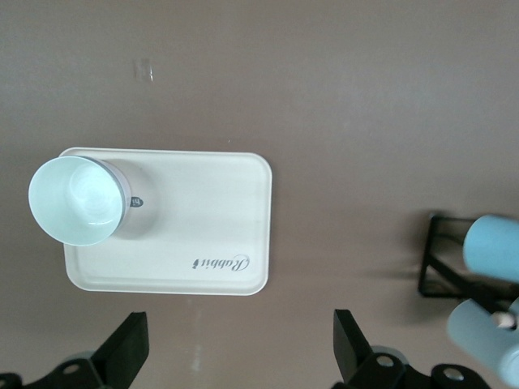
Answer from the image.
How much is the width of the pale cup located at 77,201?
around 4.6in
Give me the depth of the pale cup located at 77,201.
around 17.4in
